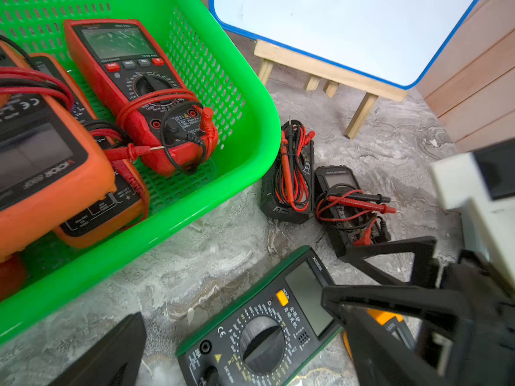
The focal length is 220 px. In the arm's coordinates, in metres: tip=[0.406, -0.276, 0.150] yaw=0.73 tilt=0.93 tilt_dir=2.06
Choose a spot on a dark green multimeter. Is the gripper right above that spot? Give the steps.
Dark green multimeter: at (258, 341)
Spot straight below the gripper: (205, 309)
Error right in the picture ≈ 0.046 m
Error up in the picture ≈ -0.024 m
Picture right, in the arm's axes = (cos(yaw), sin(yaw)) = (cos(0.73), sin(0.73)) = (0.745, 0.667)
Picture up, in the arm's axes = (-sin(yaw), cos(yaw)) = (-0.667, 0.745)
Move = error right * picture right + error up * picture up = 0.046 * (0.745, 0.667) + (-0.024) * (-0.667, 0.745) = (0.050, 0.013) m
New position = tip + move = (0.406, -0.276) + (0.050, 0.013) = (0.456, -0.263) m
Distance to move = sqrt(0.050^2 + 0.013^2) = 0.052 m
Lined up (within 0.02 m)? 0.052 >= 0.02, so no
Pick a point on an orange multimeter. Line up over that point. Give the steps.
Orange multimeter: at (27, 169)
Spot straight below the gripper: (205, 309)
Error right in the picture ≈ -0.115 m
Error up in the picture ≈ 0.068 m
Picture right, in the arm's axes = (cos(yaw), sin(yaw)) = (cos(0.73), sin(0.73)) = (0.745, 0.667)
Picture up, in the arm's axes = (-sin(yaw), cos(yaw)) = (-0.667, 0.745)
Move = error right * picture right + error up * picture up = -0.115 * (0.745, 0.667) + 0.068 * (-0.667, 0.745) = (-0.131, -0.026) m
New position = tip + move = (0.406, -0.276) + (-0.131, -0.026) = (0.275, -0.302) m
Distance to move = sqrt((-0.131)^2 + (-0.026)^2) = 0.134 m
Lined up before the move (within 0.02 m)? 0.134 >= 0.02, so no
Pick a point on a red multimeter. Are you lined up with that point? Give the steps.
Red multimeter: at (123, 63)
Spot straight below the gripper: (205, 309)
Error right in the picture ≈ -0.102 m
Error up in the picture ≈ 0.203 m
Picture right, in the arm's axes = (cos(yaw), sin(yaw)) = (cos(0.73), sin(0.73)) = (0.745, 0.667)
Picture up, in the arm's axes = (-sin(yaw), cos(yaw)) = (-0.667, 0.745)
Move = error right * picture right + error up * picture up = -0.102 * (0.745, 0.667) + 0.203 * (-0.667, 0.745) = (-0.211, 0.083) m
New position = tip + move = (0.406, -0.276) + (-0.211, 0.083) = (0.195, -0.193) m
Distance to move = sqrt((-0.211)^2 + 0.083^2) = 0.227 m
Lined up (within 0.02 m)? 0.227 >= 0.02, so no
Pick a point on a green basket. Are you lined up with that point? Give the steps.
Green basket: at (213, 68)
Spot straight below the gripper: (205, 309)
Error right in the picture ≈ -0.018 m (measured parallel to the ground, though from here the point appears right of the landing spot)
Error up in the picture ≈ 0.206 m
Picture right, in the arm's axes = (cos(yaw), sin(yaw)) = (cos(0.73), sin(0.73)) = (0.745, 0.667)
Picture up, in the arm's axes = (-sin(yaw), cos(yaw)) = (-0.667, 0.745)
Move = error right * picture right + error up * picture up = -0.018 * (0.745, 0.667) + 0.206 * (-0.667, 0.745) = (-0.151, 0.141) m
New position = tip + move = (0.406, -0.276) + (-0.151, 0.141) = (0.255, -0.135) m
Distance to move = sqrt((-0.151)^2 + 0.141^2) = 0.207 m
Lined up (within 0.02 m)? 0.207 >= 0.02, so no
